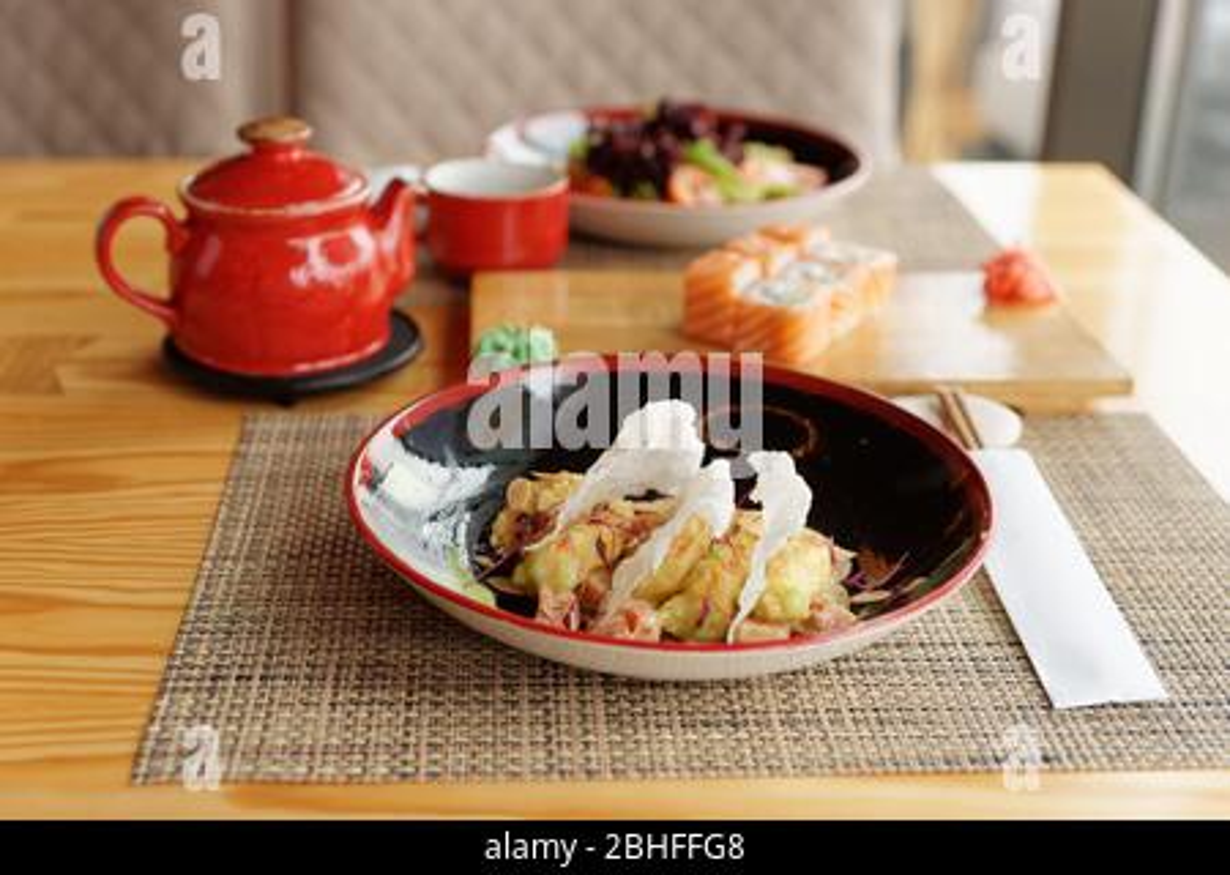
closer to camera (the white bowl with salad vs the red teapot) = the red teapot
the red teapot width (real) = 0.17 m
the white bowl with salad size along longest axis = 0.24 m
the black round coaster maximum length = 0.14 m
